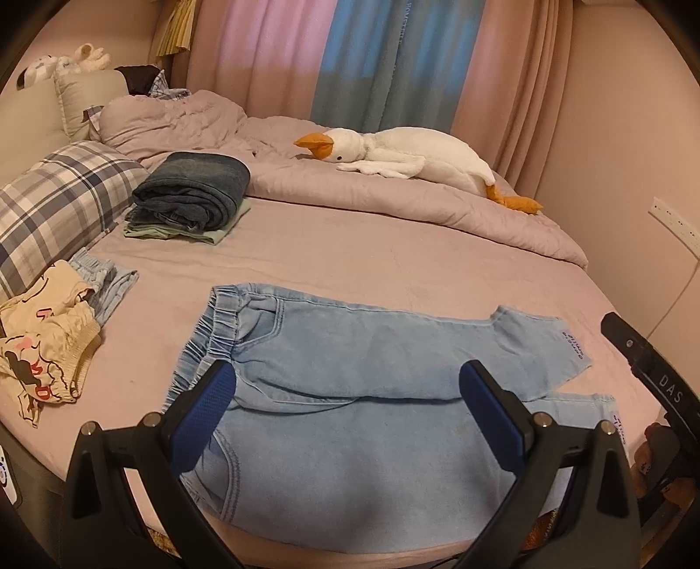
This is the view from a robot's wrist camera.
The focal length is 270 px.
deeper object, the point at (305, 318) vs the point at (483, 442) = point at (305, 318)
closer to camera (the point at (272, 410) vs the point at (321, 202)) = point at (272, 410)
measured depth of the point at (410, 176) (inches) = 30
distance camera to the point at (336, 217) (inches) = 23
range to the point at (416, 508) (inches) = 7
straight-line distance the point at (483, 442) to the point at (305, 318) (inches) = 10
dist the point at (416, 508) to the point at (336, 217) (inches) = 22
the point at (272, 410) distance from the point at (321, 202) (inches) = 20
